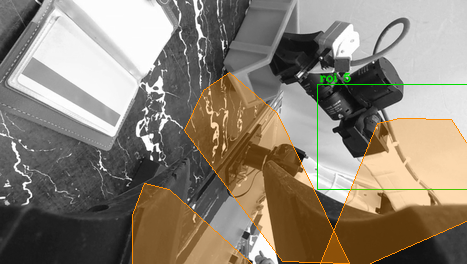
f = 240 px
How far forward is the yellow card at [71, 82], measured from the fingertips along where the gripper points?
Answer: ~6.0 cm.
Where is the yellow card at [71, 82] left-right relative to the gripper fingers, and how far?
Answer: Left 11.6 cm.
